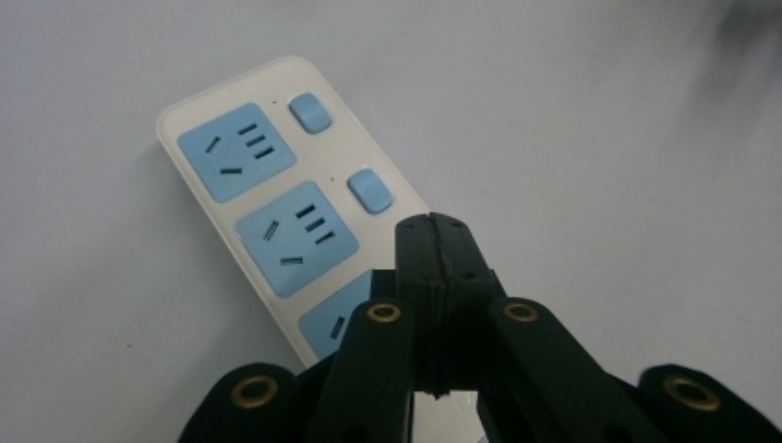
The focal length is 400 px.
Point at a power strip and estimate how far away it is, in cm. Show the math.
Pixel: (305, 196)
Endpoints: (227, 246), (379, 146)
Apparent size = √((379 − 227)² + (246 − 146)²) = 182 px
Physical size ≈ 7.1 cm
Depth = focal length × physical size ÷ apparent size = 400 × 7.1 ÷ 182 = 15.6 cm
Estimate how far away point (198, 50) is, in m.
0.202
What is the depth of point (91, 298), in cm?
15.5
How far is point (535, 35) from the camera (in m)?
0.242
